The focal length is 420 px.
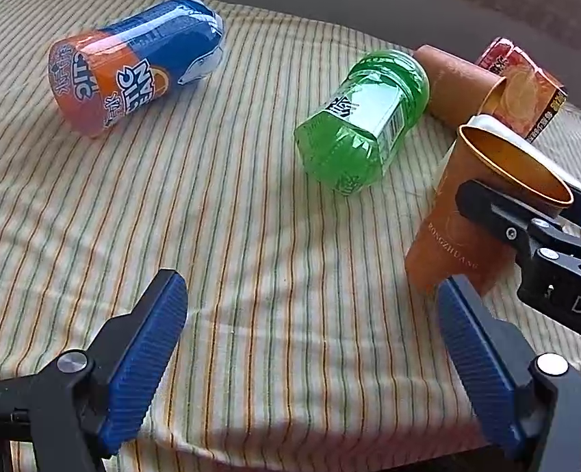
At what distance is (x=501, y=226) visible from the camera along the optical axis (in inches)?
6.12

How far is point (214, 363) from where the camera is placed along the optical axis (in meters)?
0.188

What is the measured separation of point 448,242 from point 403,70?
0.147 meters

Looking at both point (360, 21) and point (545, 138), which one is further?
point (360, 21)

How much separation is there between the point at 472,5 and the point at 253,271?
511 mm

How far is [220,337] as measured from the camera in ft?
0.645

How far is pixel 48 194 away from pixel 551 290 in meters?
0.244

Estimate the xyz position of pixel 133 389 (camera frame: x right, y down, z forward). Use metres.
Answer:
(-0.033, 0.033, 0.081)

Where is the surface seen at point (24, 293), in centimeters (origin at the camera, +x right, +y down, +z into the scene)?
(-12.9, 3.3, 17.7)

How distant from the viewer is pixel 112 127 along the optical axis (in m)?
0.254

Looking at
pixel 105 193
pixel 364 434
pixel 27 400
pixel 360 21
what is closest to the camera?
pixel 27 400

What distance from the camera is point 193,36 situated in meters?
0.252

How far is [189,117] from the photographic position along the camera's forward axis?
0.922 feet

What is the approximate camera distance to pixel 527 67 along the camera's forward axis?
33.9cm

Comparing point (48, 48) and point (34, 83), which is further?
point (48, 48)

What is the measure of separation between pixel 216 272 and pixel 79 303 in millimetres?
73

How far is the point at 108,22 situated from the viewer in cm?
32.5

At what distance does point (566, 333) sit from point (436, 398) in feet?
0.432

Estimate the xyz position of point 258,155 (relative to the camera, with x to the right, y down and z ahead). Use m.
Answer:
(-0.022, -0.054, 0.277)

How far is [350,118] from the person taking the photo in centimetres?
23.6

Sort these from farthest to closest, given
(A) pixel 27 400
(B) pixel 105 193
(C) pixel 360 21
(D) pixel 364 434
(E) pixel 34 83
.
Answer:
(C) pixel 360 21 → (E) pixel 34 83 → (B) pixel 105 193 → (D) pixel 364 434 → (A) pixel 27 400

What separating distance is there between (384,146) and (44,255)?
0.664 feet

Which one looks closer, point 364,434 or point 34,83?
point 364,434
